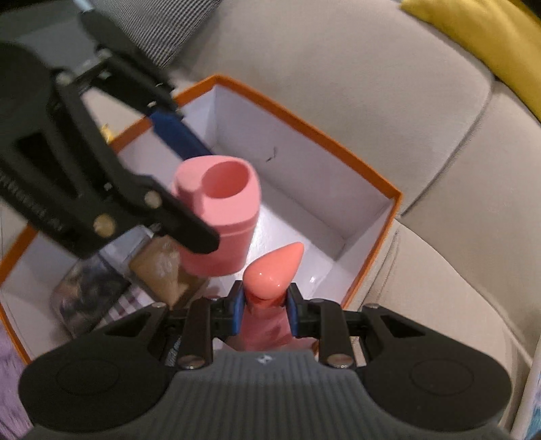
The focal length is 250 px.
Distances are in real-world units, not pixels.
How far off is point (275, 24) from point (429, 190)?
34.1 centimetres

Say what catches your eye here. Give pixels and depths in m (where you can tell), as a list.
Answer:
- box [371,217]
- cone toy [272,276]: 0.126 m

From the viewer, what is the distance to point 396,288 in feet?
0.919

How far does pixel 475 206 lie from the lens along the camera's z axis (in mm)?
270

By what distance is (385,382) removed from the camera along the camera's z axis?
1.79 inches

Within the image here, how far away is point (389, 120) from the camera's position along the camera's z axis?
291mm

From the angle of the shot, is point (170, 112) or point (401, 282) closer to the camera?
point (170, 112)

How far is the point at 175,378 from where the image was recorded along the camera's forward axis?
4.8cm

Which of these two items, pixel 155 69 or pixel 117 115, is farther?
pixel 117 115

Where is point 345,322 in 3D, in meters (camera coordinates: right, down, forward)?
(0.025, 0.031, 0.080)

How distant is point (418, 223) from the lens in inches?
13.09

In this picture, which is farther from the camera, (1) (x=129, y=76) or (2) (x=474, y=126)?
(2) (x=474, y=126)

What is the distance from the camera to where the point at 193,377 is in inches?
1.95

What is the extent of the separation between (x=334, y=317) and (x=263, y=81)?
38.4 cm

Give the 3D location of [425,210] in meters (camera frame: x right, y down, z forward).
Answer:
(0.222, -0.031, 0.319)

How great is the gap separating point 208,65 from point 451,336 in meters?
0.591

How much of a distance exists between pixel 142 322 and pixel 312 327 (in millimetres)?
65

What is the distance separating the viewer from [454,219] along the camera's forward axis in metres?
0.296
